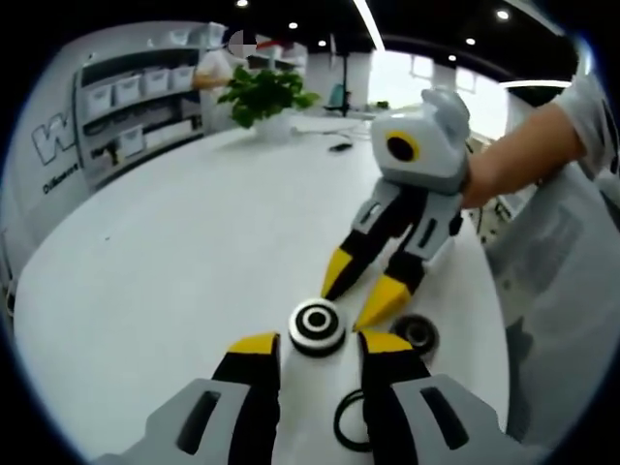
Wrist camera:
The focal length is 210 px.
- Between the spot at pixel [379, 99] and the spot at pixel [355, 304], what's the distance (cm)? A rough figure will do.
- Roughly 538 cm in a straight line.
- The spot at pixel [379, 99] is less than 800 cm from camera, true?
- Yes
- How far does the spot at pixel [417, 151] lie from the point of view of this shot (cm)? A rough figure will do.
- Somewhere near 13 cm.
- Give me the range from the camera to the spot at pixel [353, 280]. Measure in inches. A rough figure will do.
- Depth: 7 in.
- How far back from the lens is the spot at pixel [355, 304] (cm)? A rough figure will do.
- It's about 17 cm away.
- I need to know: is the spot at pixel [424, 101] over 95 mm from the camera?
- Yes
